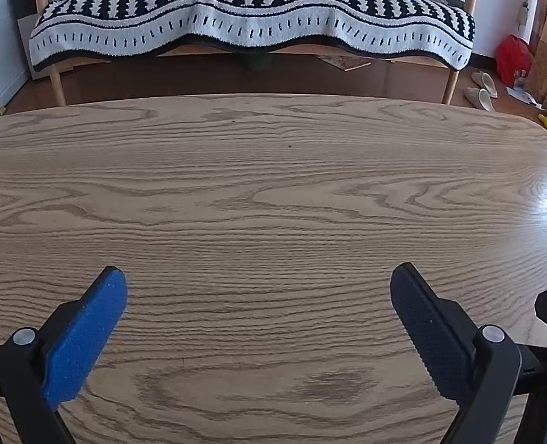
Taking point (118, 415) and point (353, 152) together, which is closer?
point (118, 415)

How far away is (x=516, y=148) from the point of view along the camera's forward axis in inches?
16.24

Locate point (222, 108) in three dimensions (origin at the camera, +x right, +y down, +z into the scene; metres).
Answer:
(-0.067, -0.149, 0.409)

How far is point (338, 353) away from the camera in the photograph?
0.729ft

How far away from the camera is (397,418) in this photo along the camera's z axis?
18.9cm

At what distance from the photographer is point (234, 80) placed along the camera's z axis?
1366 mm

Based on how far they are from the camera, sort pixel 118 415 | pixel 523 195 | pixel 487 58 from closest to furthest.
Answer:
pixel 118 415 < pixel 523 195 < pixel 487 58

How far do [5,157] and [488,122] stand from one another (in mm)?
746

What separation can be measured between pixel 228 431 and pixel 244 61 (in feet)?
5.055

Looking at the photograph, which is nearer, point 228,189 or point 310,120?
point 228,189

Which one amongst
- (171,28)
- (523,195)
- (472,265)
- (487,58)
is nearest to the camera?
(472,265)

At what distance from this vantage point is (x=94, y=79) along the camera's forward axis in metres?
1.329

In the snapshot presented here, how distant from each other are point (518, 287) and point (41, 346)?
0.361 m

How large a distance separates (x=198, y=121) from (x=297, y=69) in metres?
1.274

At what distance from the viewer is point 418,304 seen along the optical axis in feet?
0.301

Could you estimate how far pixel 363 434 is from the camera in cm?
18.3

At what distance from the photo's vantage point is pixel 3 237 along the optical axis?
250 millimetres

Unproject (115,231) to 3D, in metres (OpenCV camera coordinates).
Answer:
(-0.143, 0.012, 0.273)

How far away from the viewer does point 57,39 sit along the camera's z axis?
0.786m

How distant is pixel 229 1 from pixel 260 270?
2.954 ft

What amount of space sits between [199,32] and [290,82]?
633 mm

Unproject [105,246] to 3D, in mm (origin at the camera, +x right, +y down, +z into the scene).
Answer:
(-148, 25, 262)

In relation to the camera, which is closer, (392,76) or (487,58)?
(392,76)
